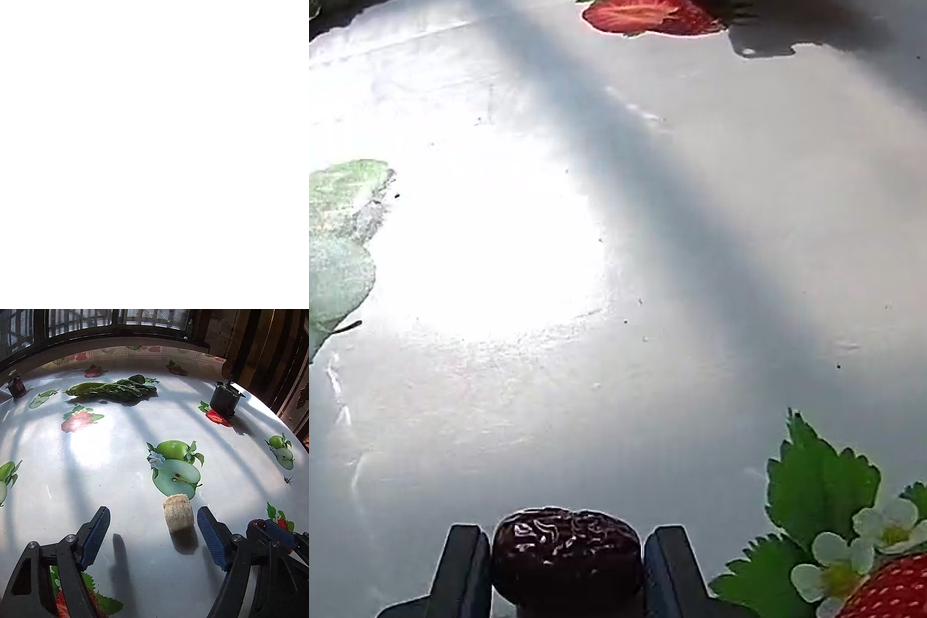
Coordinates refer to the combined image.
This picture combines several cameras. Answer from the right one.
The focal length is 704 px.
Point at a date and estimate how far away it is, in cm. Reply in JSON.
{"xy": [567, 558], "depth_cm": 11.5}
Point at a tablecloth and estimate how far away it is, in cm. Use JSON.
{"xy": [571, 284], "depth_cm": 17.2}
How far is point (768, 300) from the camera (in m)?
0.158
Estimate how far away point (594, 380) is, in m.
0.155
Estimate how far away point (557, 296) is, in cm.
17.1
